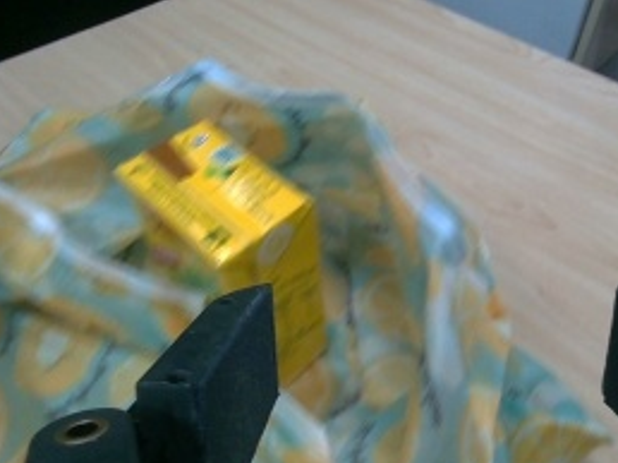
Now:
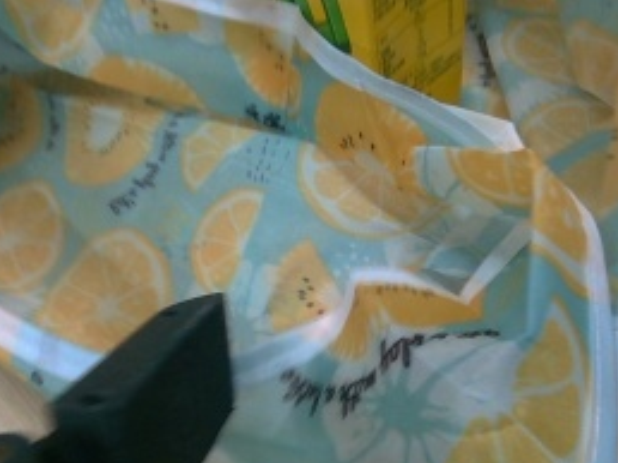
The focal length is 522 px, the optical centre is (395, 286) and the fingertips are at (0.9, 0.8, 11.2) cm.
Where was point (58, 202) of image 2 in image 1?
[5, 402]
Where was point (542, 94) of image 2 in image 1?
[381, 349]
